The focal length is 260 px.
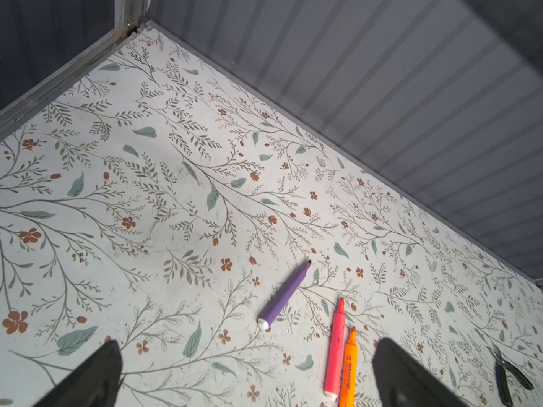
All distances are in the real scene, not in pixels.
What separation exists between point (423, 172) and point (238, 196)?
0.461m

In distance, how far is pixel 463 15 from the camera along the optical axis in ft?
1.350

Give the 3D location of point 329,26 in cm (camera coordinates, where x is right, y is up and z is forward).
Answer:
(9.7, 28.1, 45.3)

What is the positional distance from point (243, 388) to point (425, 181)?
58.1 centimetres

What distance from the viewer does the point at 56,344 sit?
0.696ft

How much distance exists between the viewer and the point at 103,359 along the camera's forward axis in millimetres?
78

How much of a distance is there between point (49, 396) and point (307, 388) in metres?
0.314

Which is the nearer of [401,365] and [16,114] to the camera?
[401,365]

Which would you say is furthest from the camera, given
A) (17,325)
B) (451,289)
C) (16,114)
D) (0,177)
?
(451,289)

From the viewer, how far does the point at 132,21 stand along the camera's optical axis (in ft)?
1.527

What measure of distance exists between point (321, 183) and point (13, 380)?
0.465m

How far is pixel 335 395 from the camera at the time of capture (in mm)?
315

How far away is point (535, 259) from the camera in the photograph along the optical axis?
0.738m

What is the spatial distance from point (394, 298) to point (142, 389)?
39.7 centimetres

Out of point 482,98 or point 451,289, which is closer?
point 482,98

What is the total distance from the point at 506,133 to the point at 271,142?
0.435 m

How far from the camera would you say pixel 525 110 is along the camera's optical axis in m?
0.486

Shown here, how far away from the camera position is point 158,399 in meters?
0.234

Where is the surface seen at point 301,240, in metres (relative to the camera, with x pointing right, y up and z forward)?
(0.045, -0.055, 0.411)

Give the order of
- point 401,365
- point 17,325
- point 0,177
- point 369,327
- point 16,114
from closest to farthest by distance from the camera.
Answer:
1. point 401,365
2. point 17,325
3. point 0,177
4. point 16,114
5. point 369,327

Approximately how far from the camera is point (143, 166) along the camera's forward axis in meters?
0.329

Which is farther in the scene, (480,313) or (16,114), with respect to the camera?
(480,313)

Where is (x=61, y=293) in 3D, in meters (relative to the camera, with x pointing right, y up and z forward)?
(-0.203, -0.081, 0.229)
